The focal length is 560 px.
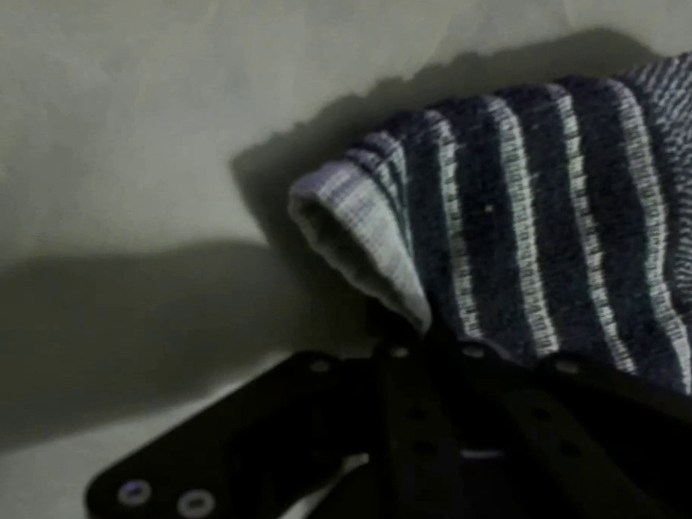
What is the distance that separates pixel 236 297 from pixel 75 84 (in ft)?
0.205

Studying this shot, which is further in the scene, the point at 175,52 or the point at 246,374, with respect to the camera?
the point at 246,374

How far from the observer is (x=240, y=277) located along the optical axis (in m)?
0.145

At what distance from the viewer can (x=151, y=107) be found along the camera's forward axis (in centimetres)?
12.5

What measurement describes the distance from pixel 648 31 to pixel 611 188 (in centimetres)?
10.5

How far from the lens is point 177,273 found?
0.441 feet

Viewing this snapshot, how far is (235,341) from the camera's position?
146 millimetres

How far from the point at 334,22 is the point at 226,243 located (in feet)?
0.215

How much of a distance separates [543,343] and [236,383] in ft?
0.304

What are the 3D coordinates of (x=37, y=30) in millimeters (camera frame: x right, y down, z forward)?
(-62, -47, 110)

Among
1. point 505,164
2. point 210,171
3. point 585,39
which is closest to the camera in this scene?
point 210,171

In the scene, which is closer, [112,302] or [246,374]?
[112,302]

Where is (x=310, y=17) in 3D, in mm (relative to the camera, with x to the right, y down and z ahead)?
(-9, -63, 146)

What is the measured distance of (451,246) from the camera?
0.161 m

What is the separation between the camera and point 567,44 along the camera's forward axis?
8.18 inches

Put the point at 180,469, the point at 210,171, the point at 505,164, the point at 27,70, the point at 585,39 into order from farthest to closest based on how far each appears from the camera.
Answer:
the point at 585,39
the point at 505,164
the point at 210,171
the point at 27,70
the point at 180,469

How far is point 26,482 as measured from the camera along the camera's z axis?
12.1cm

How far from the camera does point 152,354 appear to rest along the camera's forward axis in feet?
0.439

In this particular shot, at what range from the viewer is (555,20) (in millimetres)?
202

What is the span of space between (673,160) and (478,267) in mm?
67

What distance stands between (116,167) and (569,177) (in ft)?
0.405

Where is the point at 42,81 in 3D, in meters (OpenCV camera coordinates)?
(-0.063, -0.037, 0.112)
